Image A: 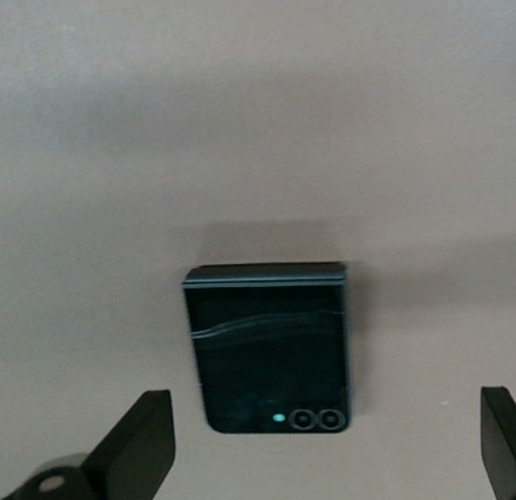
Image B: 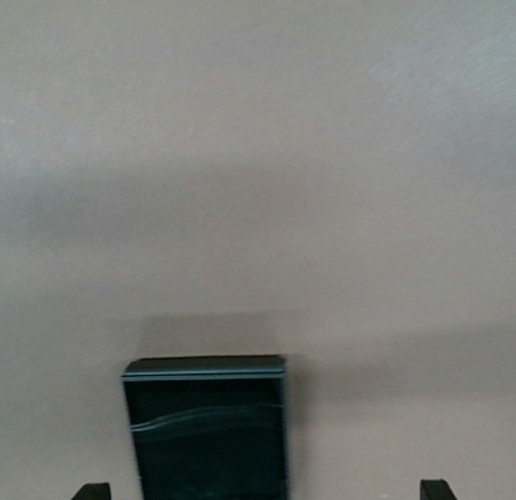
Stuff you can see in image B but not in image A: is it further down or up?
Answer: up
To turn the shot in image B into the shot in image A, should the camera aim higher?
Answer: no
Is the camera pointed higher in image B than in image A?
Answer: yes
